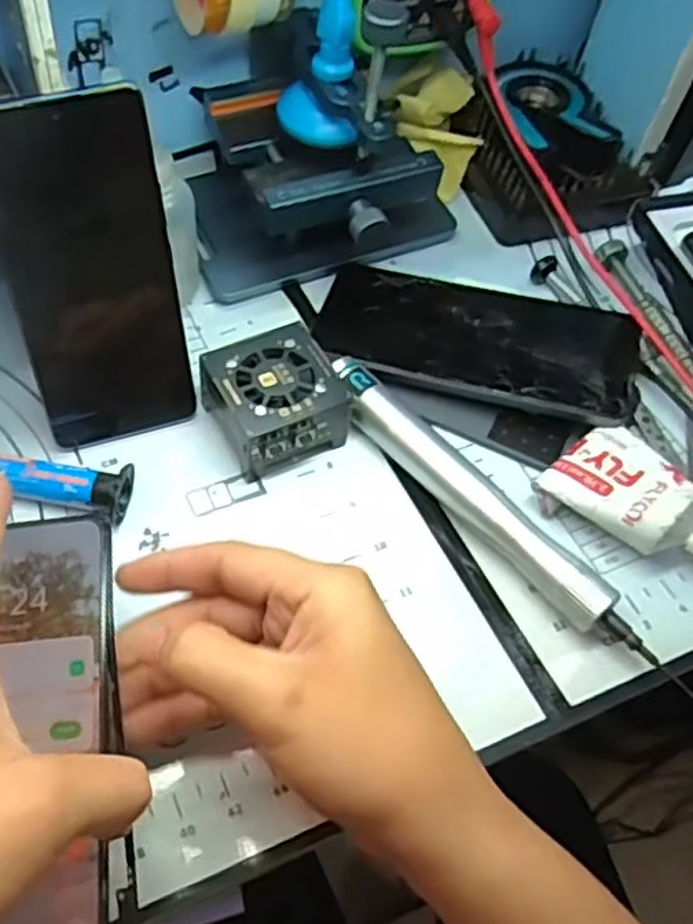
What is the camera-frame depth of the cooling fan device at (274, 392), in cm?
39.4
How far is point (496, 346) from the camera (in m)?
0.418
